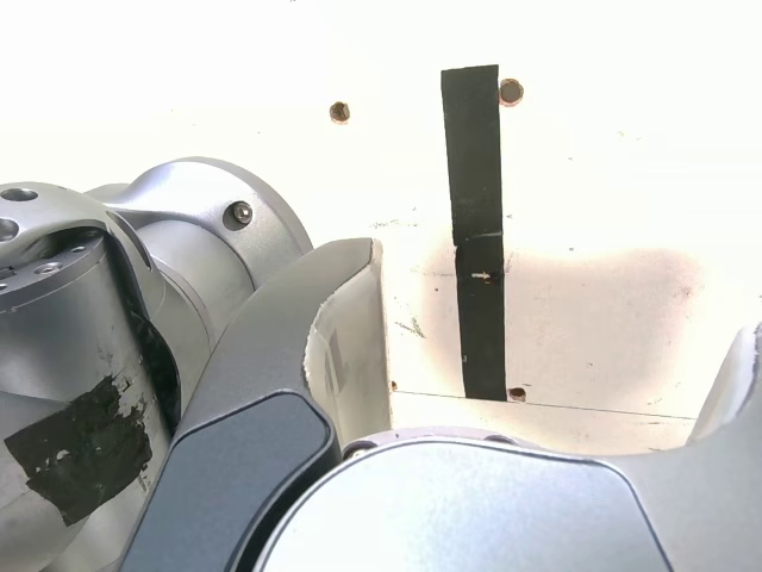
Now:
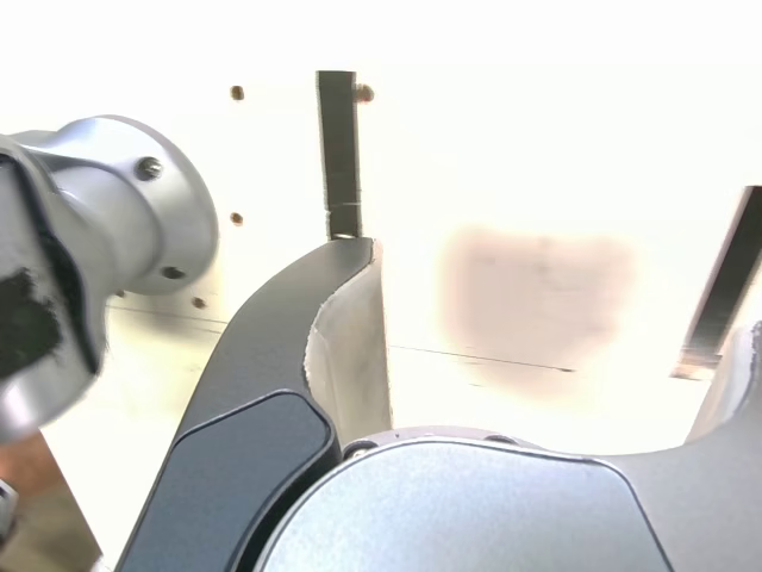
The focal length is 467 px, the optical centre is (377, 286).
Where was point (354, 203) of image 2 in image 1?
[493, 233]
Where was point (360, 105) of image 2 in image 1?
[502, 108]
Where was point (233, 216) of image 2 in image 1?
hidden
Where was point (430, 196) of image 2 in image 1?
[598, 215]
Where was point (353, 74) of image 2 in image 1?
[495, 68]
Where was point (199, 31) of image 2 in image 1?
[292, 43]
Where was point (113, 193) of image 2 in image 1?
[200, 249]
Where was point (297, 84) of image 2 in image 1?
[417, 91]
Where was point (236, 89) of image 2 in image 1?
[338, 108]
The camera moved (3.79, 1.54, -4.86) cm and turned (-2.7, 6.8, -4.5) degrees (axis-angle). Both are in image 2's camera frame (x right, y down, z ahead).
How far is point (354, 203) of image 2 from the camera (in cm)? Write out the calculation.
Match in image 1: (493, 233)
Lens distortion: small
Without the rotation = (493, 233) rotated by (2.7, -6.8, 4.5) degrees = (441, 219)
Shift in x = 441 - 354 = 87 px
Pixels from centre = 441 - 377 = 64 px
Depth = (focal length × move right - pixels from centre × move ahead) / shift = (467 × 3.79 - 64 × (-4.86)) / 87 = (1769.93 - (-311.04)) / 87 = 2080.97 / 87 = 23.9 cm
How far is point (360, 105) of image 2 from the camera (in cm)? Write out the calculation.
Match in image 1: (502, 108)
Lens distortion: small
Without the rotation = (502, 108) rotated by (2.7, -6.8, 4.5) degrees = (460, 96)
Shift in x = 460 - 360 = 100 px
Pixels from centre = 460 - 377 = 83 px
Depth = (focal length × move right - pixels from centre × move ahead) / shift = (467 × 3.79 - 83 × (-4.86)) / 100 = (1769.93 - (-403.38)) / 100 = 2173.31 / 100 = 21.7 cm
